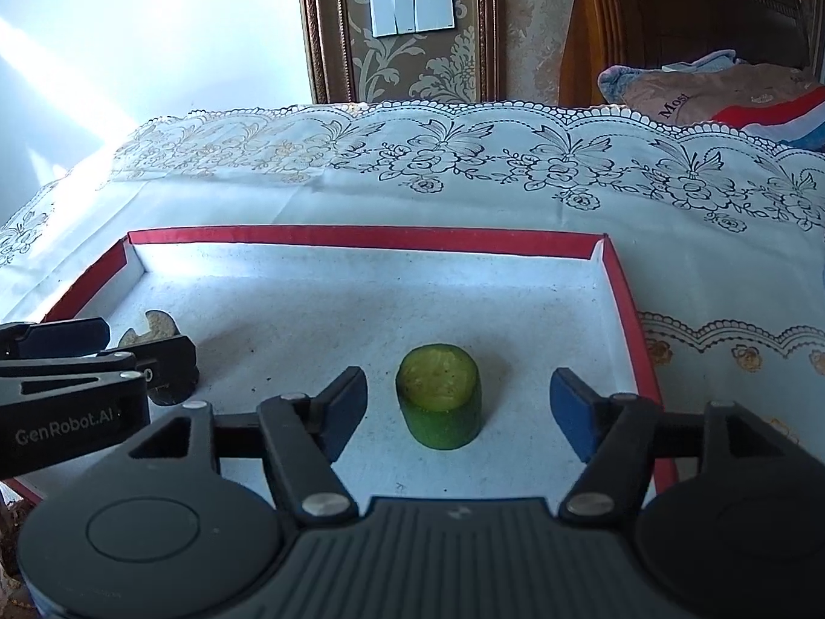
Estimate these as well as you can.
I'm about to grab the green fruit chunk. How wide is it?
1: 54 mm
2: 30 mm
3: 17 mm
2

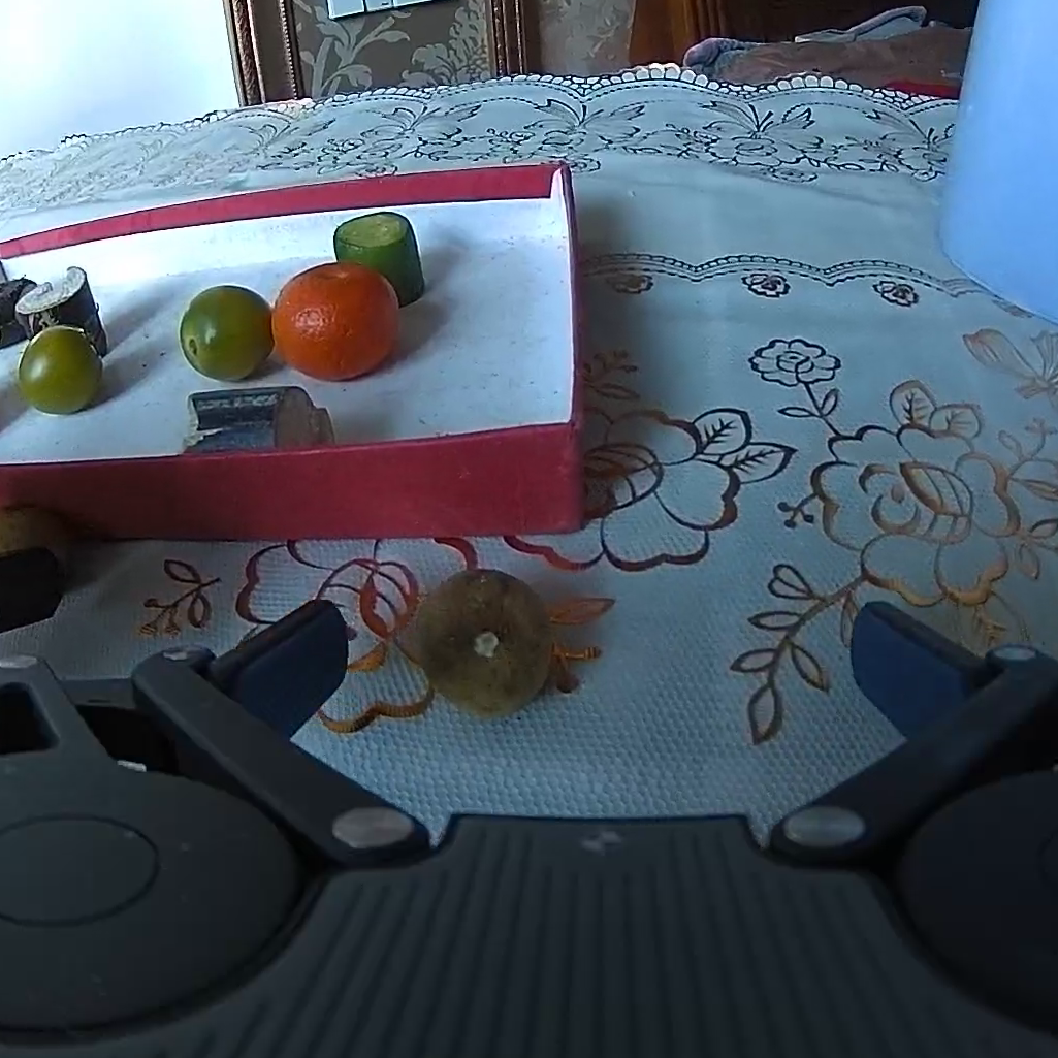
I'm about to grab the small brown fruit located at (480, 634). How wide is it?
1: 29 mm
2: 14 mm
1

